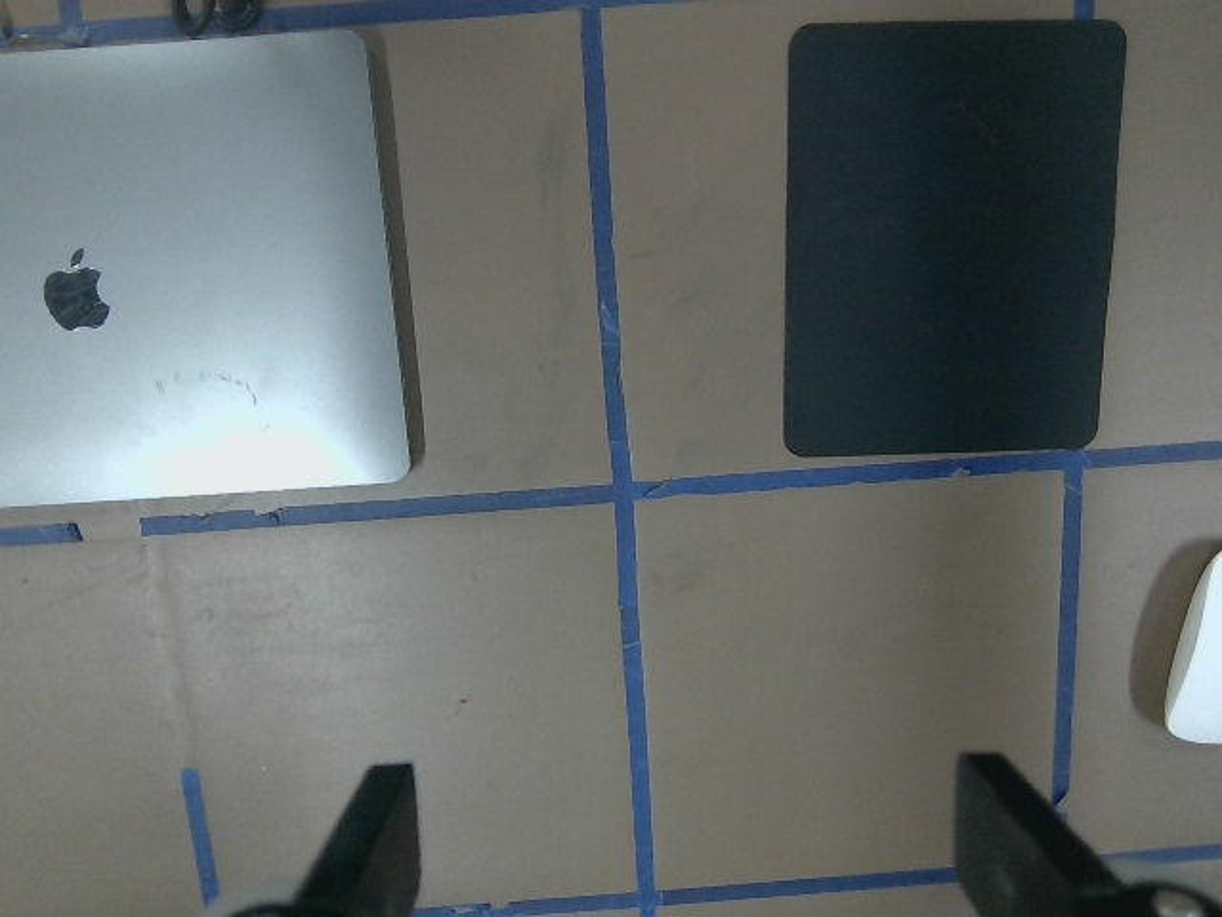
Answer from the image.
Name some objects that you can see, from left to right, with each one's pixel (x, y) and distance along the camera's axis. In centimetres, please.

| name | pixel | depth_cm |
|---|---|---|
| silver laptop | [195, 289] | 42.9 |
| black mouse pad | [951, 197] | 43.5 |

